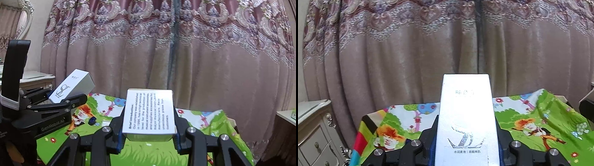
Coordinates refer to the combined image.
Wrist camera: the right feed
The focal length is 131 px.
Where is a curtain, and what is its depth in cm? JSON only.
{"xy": [424, 43], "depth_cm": 59.0}
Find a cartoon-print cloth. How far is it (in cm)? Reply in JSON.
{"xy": [541, 124], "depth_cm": 51.1}
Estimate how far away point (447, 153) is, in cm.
7.5
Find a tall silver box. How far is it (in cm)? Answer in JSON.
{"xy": [467, 122], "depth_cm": 9.0}
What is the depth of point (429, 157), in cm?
6.9
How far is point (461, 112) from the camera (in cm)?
9.5
